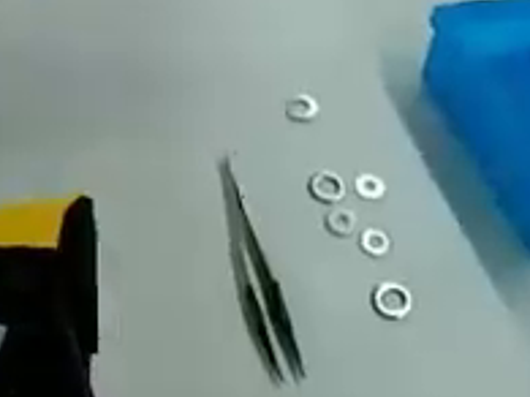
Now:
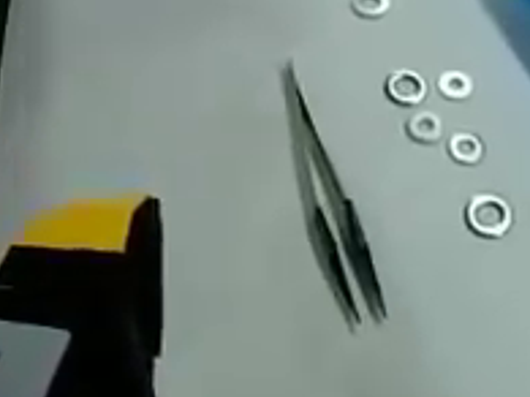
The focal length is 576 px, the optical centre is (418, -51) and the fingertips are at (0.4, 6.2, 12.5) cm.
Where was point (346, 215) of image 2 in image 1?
[273, 294]
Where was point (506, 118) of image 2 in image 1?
[412, 218]
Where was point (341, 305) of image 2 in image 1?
[266, 368]
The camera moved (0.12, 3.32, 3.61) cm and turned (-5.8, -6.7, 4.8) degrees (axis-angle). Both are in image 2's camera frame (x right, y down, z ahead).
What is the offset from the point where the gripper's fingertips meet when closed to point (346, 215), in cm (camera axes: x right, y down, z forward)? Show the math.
Match in image 1: (273, 294)
Lens distortion: too large to triangulate
Estimated depth ≈ 20.3 cm
Right of the camera ≈ -2.7 cm
Down from the camera ≈ 10.2 cm
Offset = (right, down, depth) − fingertips = (-2.7, 10.2, 20.3) − (0.4, 6.2, 12.5) = (-3.1, 4.0, 7.8) cm
Would the fingertips close on that exact spot? no
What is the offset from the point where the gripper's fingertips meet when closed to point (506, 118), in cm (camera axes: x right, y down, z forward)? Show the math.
Match in image 1: (412, 218)
Lens distortion: too large to triangulate
Estimated depth ≈ 24.9 cm
Right of the camera ≈ 4.0 cm
Down from the camera ≈ 7.6 cm
Offset = (right, down, depth) − fingertips = (4.0, 7.6, 24.9) − (0.4, 6.2, 12.5) = (3.6, 1.4, 12.4) cm
Would the fingertips close on that exact spot? no
